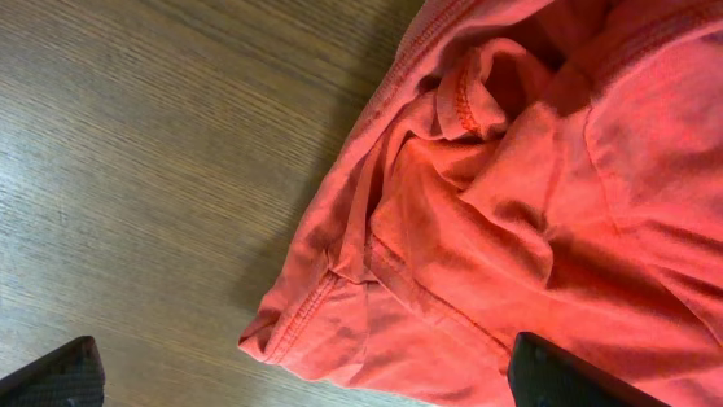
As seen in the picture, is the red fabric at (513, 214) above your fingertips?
Yes
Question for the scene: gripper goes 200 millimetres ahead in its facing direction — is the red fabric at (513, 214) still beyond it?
No
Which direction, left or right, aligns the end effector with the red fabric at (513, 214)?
Right
